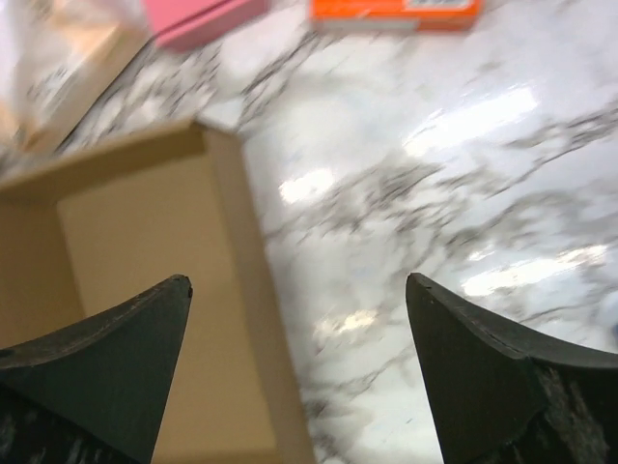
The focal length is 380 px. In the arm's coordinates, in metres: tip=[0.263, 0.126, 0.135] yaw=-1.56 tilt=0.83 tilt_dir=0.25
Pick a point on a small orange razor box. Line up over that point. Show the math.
Small orange razor box: pixel (419, 14)
Spot straight below the gripper: (348, 249)
Error right in the picture ≈ 0.048 m
Error up in the picture ≈ 0.140 m
Picture right, in the arm's axes = (cos(yaw), sin(yaw)) = (cos(-1.56), sin(-1.56)) = (0.011, -1.000)
Picture up, in the arm's axes = (-sin(yaw), cos(yaw)) = (1.000, 0.011)
Move = error right × picture right + error up × picture up = 0.048 × (0.011, -1.000) + 0.140 × (1.000, 0.011) = (0.141, -0.046) m
New position = tip + move = (0.263, 0.126) + (0.141, -0.046) = (0.404, 0.080) m
Length of the move = √(0.141² + (-0.046)²) = 0.148 m
Lined up before the move (within 0.02 m)? 0.148 ≥ 0.02, so no
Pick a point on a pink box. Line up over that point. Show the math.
Pink box: pixel (183, 24)
Spot straight below the gripper: (348, 249)
Error right in the picture ≈ -0.104 m
Error up in the picture ≈ 0.153 m
Picture right, in the arm's axes = (cos(yaw), sin(yaw)) = (cos(-1.56), sin(-1.56)) = (0.011, -1.000)
Picture up, in the arm's axes = (-sin(yaw), cos(yaw)) = (1.000, 0.011)
Move = error right × picture right + error up × picture up = -0.104 × (0.011, -1.000) + 0.153 × (1.000, 0.011) = (0.152, 0.106) m
New position = tip + move = (0.263, 0.126) + (0.152, 0.106) = (0.415, 0.232) m
Length of the move = √(0.152² + 0.106²) = 0.185 m
Lined up before the move (within 0.02 m)? 0.185 ≥ 0.02, so no
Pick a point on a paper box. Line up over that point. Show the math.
Paper box: pixel (127, 213)
Spot straight below the gripper: (348, 249)
Error right in the picture ≈ -0.179 m
Error up in the picture ≈ 0.028 m
Picture right, in the arm's axes = (cos(yaw), sin(yaw)) = (cos(-1.56), sin(-1.56)) = (0.011, -1.000)
Picture up, in the arm's axes = (-sin(yaw), cos(yaw)) = (1.000, 0.011)
Move = error right × picture right + error up × picture up = -0.179 × (0.011, -1.000) + 0.028 × (1.000, 0.011) = (0.026, 0.179) m
New position = tip + move = (0.263, 0.126) + (0.026, 0.179) = (0.289, 0.305) m
Length of the move = √(0.026² + 0.179²) = 0.181 m
Lined up before the move (within 0.02 m)? 0.181 ≥ 0.02, so no
